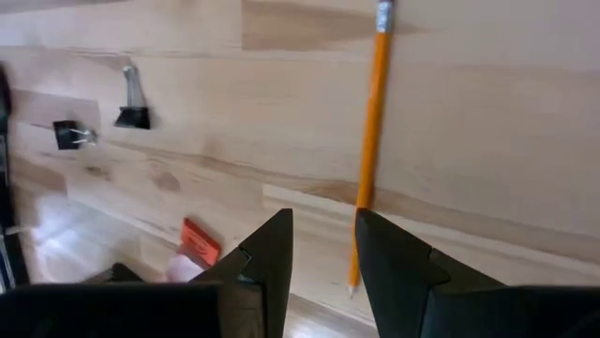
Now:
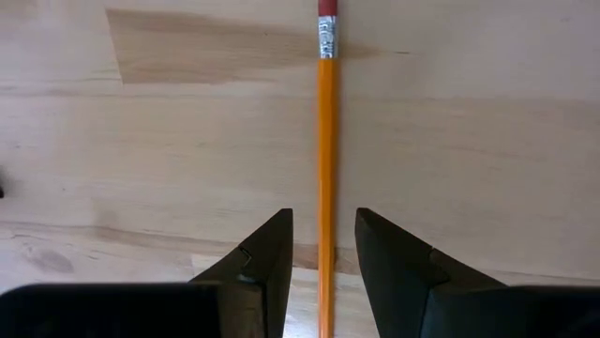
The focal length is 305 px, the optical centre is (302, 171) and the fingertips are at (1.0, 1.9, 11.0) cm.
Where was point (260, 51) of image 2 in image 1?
[338, 27]
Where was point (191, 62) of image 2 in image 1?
[291, 35]
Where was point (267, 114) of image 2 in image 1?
[338, 75]
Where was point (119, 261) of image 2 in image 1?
[213, 185]
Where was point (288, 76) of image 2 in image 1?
[354, 46]
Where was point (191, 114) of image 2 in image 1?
[284, 73]
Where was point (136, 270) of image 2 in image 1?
[223, 195]
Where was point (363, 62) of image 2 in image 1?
[411, 37]
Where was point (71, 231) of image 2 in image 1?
[185, 158]
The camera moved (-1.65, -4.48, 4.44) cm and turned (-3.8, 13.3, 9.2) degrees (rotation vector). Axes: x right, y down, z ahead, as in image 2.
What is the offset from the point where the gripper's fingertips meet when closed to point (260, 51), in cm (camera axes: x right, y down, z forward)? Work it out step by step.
Match in image 1: (338, 27)
Lens distortion: small
With the camera's turn undone = (338, 27) rotated by (3.8, -13.3, -9.2) degrees = (241, 2)
Parallax in y = 2 - 51 = -49 px
Pixels from centre = 2 - 171 = -169 px
Depth = (focal length · move down - pixels from centre · move ahead) / parallax = (305 · (-4.48) - (-169) · 4.44) / (-49) = (-1366.4 - (-750.36)) / (-49) = -616.04 / (-49) = 12.6 cm
Right of the camera = (x - centre x) · depth / focal length = (260 - 302) · 12.6 / 305 = -1.7 cm
Down from the camera = (y - centre y) · depth / focal length = (51 - 171) · 12.6 / 305 = -5.0 cm
From the fingertips = (right, down, depth) - fingertips = (-1.7, -5.0, 12.6) - (1.0, 1.9, 11.0) = (-2.7, -6.9, 1.6) cm
Is that point where the fingertips would close? no
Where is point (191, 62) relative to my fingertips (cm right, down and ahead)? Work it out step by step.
Match in image 1: (291, 35)
Lens distortion: small
With the camera's turn undone = (291, 35) rotated by (3.8, -13.3, -9.2) degrees = (191, 13)
Parallax in y = 13 - 62 = -49 px
Pixels from centre = 13 - 171 = -158 px
Depth = (focal length · move down - pixels from centre · move ahead) / parallax = (305 · (-4.48) - (-158) · 4.44) / (-49) = (-1366.4 - (-701.52)) / (-49) = -664.88 / (-49) = 13.6 cm
Right of the camera = (x - centre x) · depth / focal length = (191 - 302) · 13.6 / 305 = -4.9 cm
Down from the camera = (y - centre y) · depth / focal length = (62 - 171) · 13.6 / 305 = -4.9 cm
From the fingertips = (right, down, depth) - fingertips = (-4.9, -4.9, 13.6) - (1.0, 1.9, 11.0) = (-5.9, -6.8, 2.6) cm
Is that point where the fingertips would close? no
